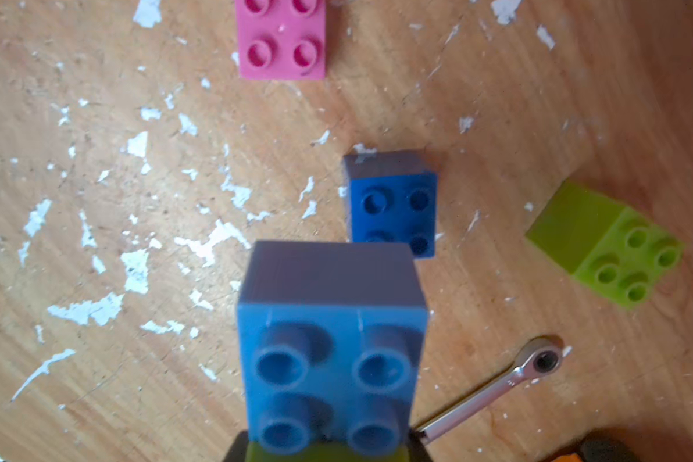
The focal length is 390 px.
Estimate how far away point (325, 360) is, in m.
0.069
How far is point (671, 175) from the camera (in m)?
0.181
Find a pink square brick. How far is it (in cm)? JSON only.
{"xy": [281, 3], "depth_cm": 13.6}
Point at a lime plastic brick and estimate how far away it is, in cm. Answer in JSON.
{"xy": [614, 250], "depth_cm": 15.1}
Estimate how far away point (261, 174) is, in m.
0.176
